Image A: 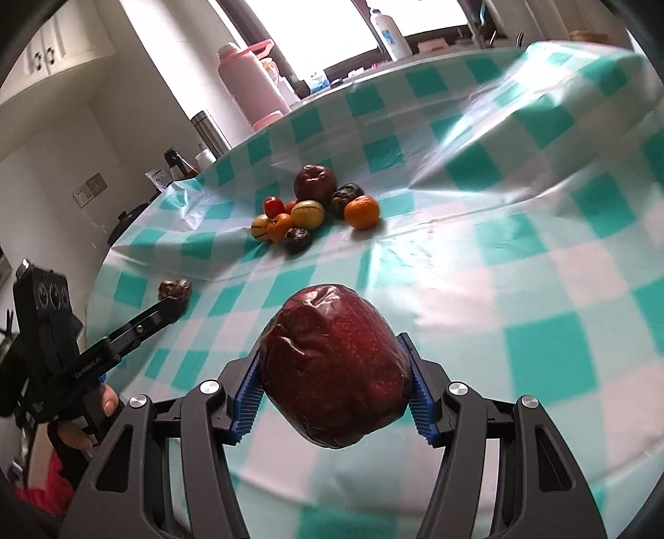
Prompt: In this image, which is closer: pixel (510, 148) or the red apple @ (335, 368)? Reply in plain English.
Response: Between pixel (510, 148) and the red apple @ (335, 368), the one closer to the camera is the red apple @ (335, 368).

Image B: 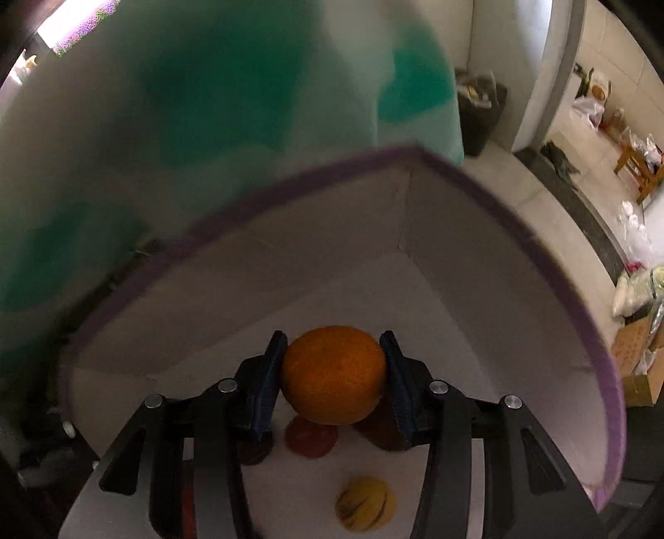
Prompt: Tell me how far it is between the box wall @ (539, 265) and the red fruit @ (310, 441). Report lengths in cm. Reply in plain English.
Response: The distance separating the box wall @ (539, 265) and the red fruit @ (310, 441) is roughly 18.0cm.

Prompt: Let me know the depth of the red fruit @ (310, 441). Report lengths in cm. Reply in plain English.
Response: The z-distance from the camera to the red fruit @ (310, 441) is 15.3cm.

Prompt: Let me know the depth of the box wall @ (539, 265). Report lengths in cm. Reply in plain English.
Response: The box wall @ (539, 265) has a depth from the camera of 9.5cm.

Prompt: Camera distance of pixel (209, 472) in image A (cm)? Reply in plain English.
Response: The range from the camera to pixel (209, 472) in image A is 4.0cm.

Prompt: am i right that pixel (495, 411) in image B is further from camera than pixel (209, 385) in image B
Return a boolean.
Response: False

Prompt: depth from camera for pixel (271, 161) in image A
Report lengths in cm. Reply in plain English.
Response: The estimated depth of pixel (271, 161) in image A from the camera is 43.9cm.

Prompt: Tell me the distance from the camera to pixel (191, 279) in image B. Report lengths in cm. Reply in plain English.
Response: The picture puts pixel (191, 279) in image B at a depth of 14.4cm.

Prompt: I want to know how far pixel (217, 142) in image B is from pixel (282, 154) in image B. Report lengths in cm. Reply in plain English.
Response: The 3D distance between pixel (217, 142) in image B and pixel (282, 154) in image B comes to 3.1cm.

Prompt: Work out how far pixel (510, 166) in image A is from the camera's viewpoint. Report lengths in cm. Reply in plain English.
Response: Pixel (510, 166) in image A appears at a camera distance of 20.2cm.

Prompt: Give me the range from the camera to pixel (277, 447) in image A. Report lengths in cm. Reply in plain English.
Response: The picture puts pixel (277, 447) in image A at a depth of 14.2cm.

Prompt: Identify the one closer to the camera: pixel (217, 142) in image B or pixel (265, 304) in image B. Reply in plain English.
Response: Of pixel (217, 142) in image B and pixel (265, 304) in image B, the one in front from the camera's view is pixel (217, 142) in image B.

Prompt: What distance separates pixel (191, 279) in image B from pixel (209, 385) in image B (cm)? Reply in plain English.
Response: Measured in 3D, the distance from pixel (191, 279) in image B to pixel (209, 385) in image B is 11.6cm.

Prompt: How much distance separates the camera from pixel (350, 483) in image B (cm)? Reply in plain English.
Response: Pixel (350, 483) in image B appears at a camera distance of 15.3cm.

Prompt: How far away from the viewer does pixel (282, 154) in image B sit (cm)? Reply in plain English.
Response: From the lens, pixel (282, 154) in image B is about 10.6cm away.

